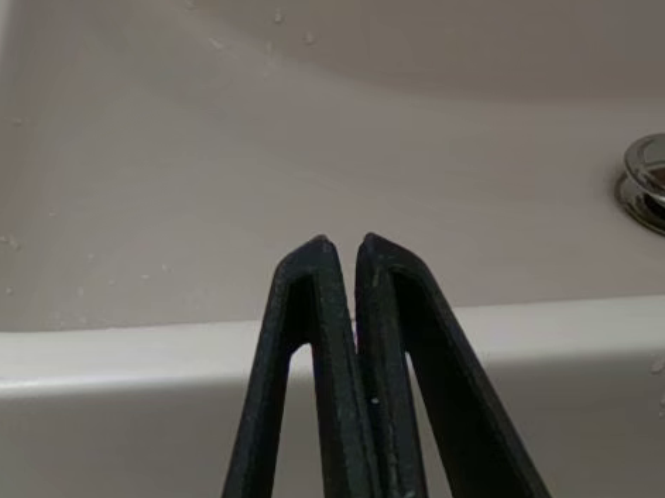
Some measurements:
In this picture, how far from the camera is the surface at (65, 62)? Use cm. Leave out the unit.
32.2
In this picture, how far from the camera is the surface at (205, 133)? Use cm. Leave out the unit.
39.8
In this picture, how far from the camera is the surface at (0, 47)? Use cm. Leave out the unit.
25.1
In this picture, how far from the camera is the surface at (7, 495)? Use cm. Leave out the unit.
17.1
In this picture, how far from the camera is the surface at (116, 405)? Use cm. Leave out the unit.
16.3
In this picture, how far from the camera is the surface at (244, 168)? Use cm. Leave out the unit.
39.3
